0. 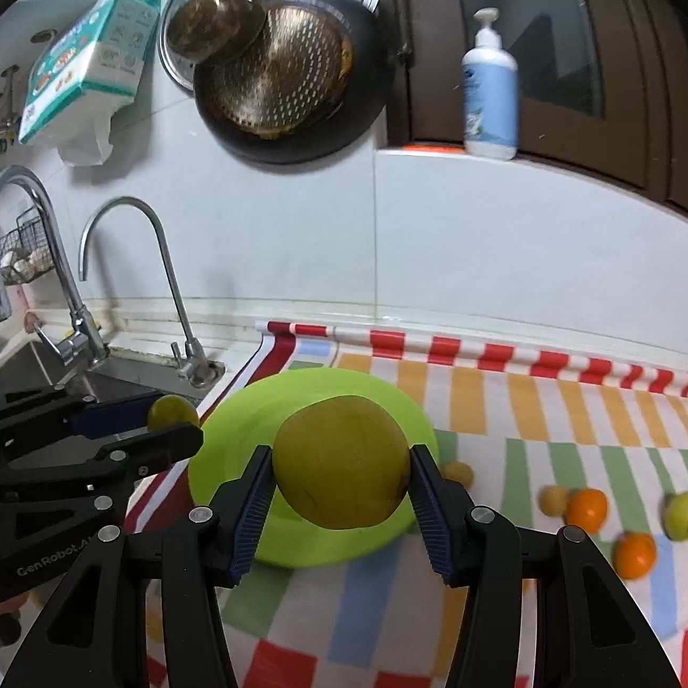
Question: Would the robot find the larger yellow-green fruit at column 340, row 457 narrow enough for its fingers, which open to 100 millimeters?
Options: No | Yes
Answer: Yes

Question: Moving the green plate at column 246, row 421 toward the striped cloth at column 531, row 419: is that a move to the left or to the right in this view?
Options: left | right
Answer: right

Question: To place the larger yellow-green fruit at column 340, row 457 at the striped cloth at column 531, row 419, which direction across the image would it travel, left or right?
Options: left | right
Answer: right

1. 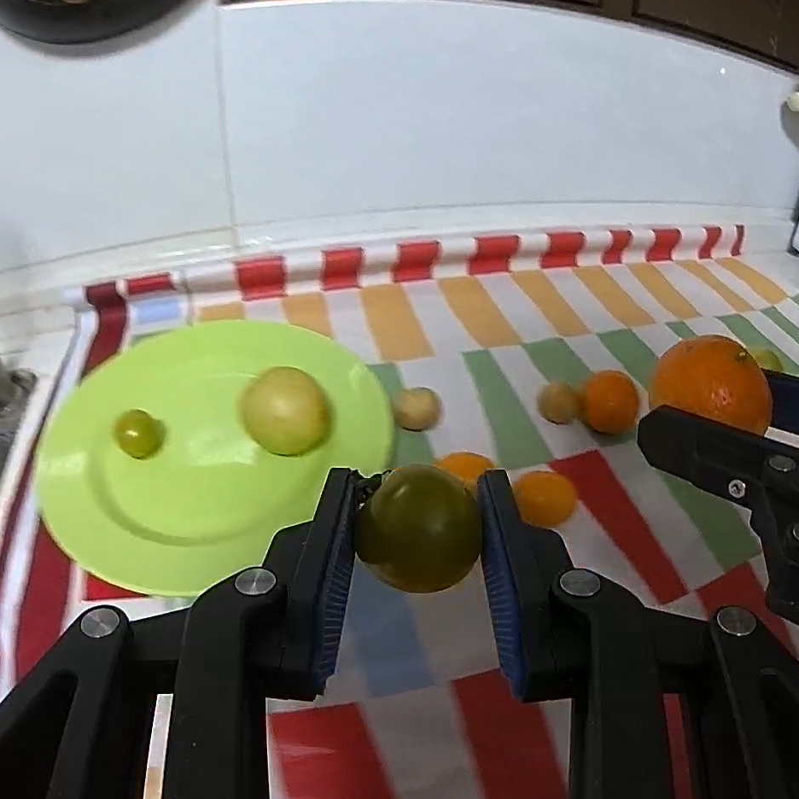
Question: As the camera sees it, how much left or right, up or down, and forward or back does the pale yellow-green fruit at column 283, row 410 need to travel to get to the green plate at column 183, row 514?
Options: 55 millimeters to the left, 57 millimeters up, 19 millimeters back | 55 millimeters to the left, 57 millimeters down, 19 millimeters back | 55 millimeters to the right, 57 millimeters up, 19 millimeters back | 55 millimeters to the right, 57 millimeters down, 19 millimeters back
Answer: 55 millimeters to the left, 57 millimeters down, 19 millimeters back

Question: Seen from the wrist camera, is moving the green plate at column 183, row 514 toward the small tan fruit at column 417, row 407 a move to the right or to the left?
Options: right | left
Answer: right

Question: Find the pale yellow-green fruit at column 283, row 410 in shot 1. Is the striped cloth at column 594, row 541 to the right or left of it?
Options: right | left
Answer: right

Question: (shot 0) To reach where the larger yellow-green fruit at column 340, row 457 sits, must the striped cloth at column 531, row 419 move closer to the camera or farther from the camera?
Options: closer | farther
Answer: closer

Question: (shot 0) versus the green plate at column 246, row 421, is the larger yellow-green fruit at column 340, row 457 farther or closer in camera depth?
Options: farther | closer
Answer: closer

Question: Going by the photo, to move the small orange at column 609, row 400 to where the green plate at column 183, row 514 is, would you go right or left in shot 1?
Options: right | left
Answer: left

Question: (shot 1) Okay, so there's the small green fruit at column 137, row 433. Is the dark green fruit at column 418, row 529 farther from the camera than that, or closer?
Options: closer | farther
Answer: closer

